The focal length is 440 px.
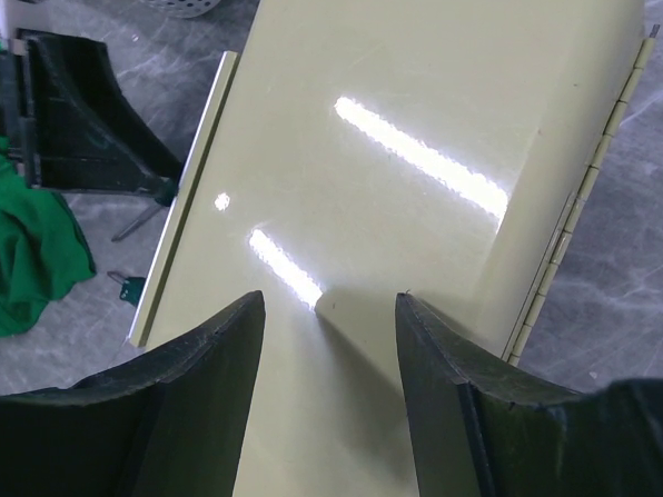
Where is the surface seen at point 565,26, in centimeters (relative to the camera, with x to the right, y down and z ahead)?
(7.4, -7.0, 13.5)

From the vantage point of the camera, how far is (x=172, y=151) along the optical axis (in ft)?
1.40

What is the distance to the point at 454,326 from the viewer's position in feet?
0.47

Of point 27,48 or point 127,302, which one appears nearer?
point 27,48

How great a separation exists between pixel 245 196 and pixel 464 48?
0.10 metres

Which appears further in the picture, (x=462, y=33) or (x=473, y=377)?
(x=462, y=33)

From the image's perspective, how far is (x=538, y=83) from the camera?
13.7 cm

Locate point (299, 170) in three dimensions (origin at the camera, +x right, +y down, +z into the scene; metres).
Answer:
(-0.013, -0.032, 0.178)

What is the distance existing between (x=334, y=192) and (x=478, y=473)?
4.84 inches

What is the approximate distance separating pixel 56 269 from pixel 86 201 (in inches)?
3.08

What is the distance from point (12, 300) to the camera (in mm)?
455

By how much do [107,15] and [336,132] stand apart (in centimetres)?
42.1

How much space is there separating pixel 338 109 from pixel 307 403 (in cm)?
11.5

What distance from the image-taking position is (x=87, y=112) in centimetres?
29.3

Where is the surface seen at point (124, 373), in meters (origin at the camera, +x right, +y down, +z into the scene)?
(-0.038, 0.023, 0.082)

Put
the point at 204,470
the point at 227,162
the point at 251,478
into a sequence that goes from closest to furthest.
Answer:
the point at 204,470 < the point at 251,478 < the point at 227,162

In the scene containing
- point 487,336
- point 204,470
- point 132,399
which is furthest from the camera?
point 487,336

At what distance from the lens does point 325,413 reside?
0.540ft

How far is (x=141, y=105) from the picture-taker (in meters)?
0.44

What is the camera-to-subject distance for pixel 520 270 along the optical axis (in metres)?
0.14

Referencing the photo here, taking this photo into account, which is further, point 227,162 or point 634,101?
point 634,101

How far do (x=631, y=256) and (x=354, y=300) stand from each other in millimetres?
243

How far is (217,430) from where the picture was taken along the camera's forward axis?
98 millimetres
